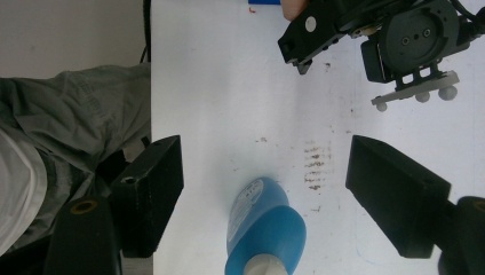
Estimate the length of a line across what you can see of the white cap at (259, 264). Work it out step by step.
Actual span ~ 2.6 cm
Edge pixels: (246, 264), (281, 264)
Span in pixels = 281 - 246 = 35 px
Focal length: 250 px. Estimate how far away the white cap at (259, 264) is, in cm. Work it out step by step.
Distance = focal length * actual span / span in pixels = 250 * 2.6 / 35 = 18.6 cm
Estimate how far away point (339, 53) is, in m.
0.360
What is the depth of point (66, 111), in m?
0.433
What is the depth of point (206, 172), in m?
0.360
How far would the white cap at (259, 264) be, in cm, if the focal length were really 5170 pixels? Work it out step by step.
Distance = focal length * actual span / span in pixels = 5170 * 2.6 / 35 = 384.1 cm
